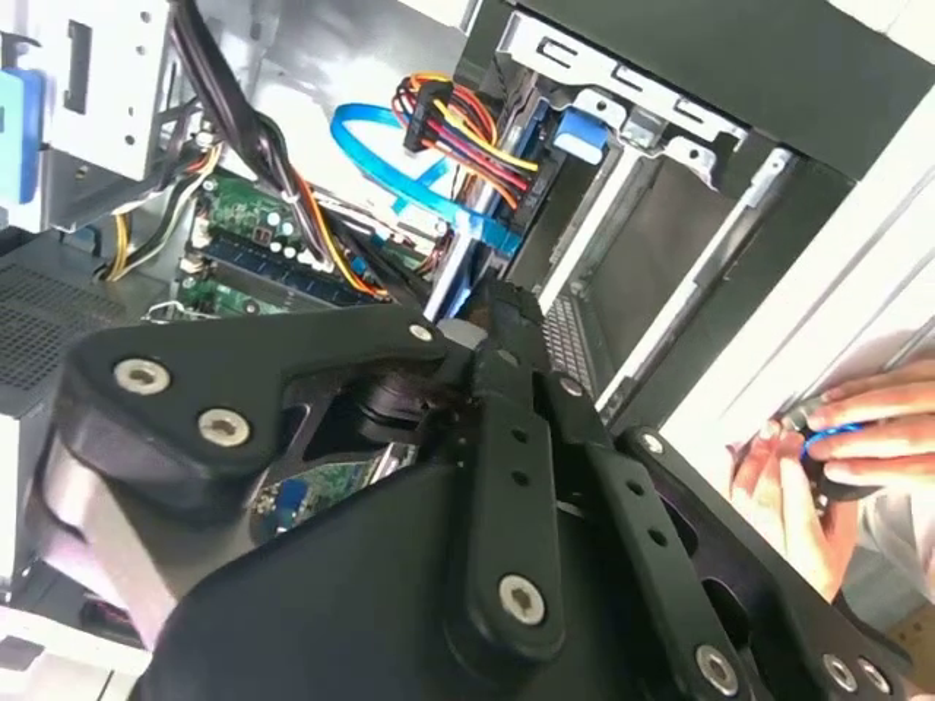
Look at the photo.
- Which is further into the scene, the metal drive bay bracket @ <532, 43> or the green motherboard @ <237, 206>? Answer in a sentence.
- Of the metal drive bay bracket @ <532, 43> and the green motherboard @ <237, 206>, the one with the larger depth is the green motherboard.
